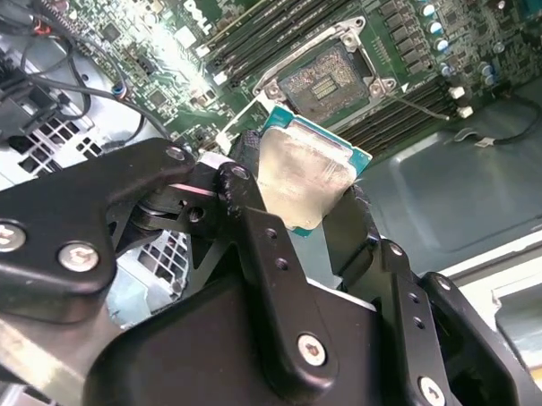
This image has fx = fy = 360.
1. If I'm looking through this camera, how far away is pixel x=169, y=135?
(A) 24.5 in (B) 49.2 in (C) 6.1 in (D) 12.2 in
D
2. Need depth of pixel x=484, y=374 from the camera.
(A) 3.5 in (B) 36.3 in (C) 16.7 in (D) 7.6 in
A
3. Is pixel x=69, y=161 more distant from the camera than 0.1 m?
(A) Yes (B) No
A
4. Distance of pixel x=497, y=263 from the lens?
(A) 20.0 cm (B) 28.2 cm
A
